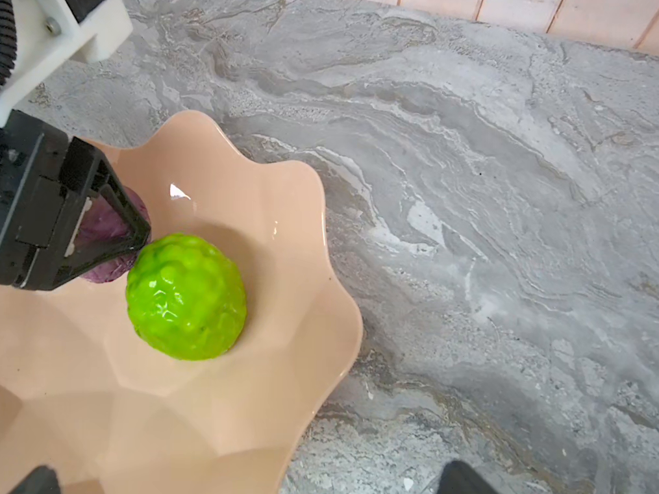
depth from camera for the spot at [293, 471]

25.3 cm.

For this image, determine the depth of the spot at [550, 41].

42.2 cm.

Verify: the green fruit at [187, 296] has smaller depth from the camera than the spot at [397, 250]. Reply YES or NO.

YES.

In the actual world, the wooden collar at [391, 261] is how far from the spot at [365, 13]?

Wooden collar not visible.

